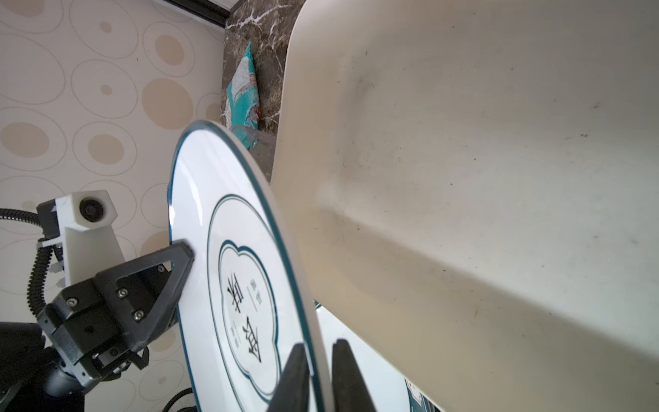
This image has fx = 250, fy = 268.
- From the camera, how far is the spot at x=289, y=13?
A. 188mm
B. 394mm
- B. 394mm
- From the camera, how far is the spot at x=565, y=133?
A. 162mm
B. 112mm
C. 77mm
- A. 162mm
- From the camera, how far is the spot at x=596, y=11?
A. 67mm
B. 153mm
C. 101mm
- B. 153mm
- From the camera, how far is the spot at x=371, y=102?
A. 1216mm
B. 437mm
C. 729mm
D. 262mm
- D. 262mm
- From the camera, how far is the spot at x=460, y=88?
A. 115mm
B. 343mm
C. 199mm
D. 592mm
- C. 199mm
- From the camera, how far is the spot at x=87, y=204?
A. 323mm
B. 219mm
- B. 219mm
